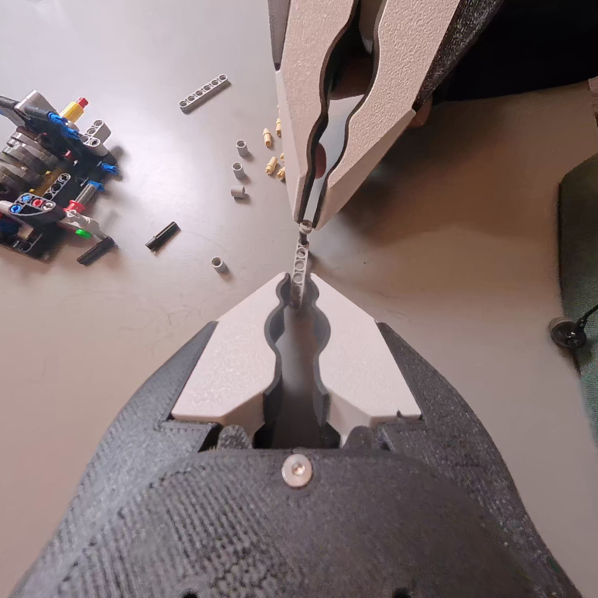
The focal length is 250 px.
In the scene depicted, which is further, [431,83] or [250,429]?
[431,83]

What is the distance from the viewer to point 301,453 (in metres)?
0.053

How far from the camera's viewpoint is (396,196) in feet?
0.575

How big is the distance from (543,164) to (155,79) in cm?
31.0

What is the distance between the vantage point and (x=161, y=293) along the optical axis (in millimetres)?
156

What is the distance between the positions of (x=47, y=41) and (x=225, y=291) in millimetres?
293

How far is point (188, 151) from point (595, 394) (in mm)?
294

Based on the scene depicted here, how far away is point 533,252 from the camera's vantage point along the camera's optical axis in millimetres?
161

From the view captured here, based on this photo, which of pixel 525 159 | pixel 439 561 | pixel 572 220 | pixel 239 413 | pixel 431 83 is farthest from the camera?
pixel 525 159

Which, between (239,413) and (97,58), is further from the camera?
(97,58)

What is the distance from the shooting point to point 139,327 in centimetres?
15.0

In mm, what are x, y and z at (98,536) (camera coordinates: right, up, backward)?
(-33, -39, -42)

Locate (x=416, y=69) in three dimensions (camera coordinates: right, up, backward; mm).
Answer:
(46, 90, -99)

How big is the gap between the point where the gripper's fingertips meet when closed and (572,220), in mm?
174

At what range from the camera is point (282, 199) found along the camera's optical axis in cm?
17.5

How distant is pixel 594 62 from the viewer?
0.635 feet

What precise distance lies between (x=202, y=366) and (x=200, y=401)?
0.012m

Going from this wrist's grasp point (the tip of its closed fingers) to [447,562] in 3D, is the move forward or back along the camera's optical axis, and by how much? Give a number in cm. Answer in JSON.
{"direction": "back", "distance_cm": 11.3}

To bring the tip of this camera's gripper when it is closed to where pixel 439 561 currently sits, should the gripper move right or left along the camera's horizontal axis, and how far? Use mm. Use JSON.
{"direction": "right", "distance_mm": 22}

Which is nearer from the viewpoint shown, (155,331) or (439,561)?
(439,561)

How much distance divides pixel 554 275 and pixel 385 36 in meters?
0.164

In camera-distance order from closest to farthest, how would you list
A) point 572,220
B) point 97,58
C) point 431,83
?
point 431,83 → point 572,220 → point 97,58

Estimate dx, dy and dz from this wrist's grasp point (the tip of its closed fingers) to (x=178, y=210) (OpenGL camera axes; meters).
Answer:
(-0.083, 0.046, -0.020)

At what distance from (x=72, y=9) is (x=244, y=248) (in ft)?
1.002

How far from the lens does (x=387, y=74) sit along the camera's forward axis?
0.332 feet

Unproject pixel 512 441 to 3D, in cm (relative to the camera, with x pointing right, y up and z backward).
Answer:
(11.1, -7.4, -13.1)

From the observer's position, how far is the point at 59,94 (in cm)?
20.5
